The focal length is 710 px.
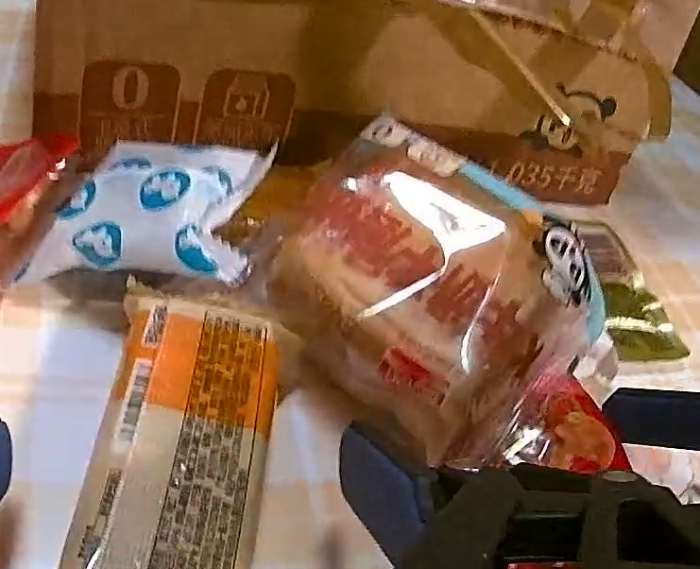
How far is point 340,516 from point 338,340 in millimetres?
48

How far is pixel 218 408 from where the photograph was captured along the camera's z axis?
167 mm

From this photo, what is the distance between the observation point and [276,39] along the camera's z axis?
24.3 centimetres

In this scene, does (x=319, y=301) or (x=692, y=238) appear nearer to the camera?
(x=319, y=301)

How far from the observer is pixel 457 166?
0.222 meters

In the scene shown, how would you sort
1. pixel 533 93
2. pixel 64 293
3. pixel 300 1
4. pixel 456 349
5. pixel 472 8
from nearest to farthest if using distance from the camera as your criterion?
pixel 456 349 < pixel 64 293 < pixel 300 1 < pixel 472 8 < pixel 533 93

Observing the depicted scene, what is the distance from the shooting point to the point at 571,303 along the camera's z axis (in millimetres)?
207

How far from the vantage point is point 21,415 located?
0.581ft

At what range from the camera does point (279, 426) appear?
0.202 metres

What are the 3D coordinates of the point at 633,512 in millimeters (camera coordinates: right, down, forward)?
(42, 32, 93)

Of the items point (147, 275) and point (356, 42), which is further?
point (356, 42)

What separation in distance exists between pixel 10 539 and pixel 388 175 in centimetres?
14.8

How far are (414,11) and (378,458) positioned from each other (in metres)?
0.182

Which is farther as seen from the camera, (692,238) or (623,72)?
(692,238)

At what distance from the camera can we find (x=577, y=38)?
28.1cm

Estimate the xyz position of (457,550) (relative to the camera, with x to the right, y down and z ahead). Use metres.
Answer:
(0.014, 0.032, 0.081)

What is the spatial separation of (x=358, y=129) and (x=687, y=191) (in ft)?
0.881

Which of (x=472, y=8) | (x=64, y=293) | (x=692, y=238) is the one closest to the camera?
(x=64, y=293)

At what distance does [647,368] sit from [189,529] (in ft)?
0.687

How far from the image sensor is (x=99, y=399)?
0.623 feet

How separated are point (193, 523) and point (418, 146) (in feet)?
0.452

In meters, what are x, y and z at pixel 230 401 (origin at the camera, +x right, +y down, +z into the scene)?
(-0.029, 0.029, 0.170)

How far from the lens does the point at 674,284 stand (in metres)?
0.336
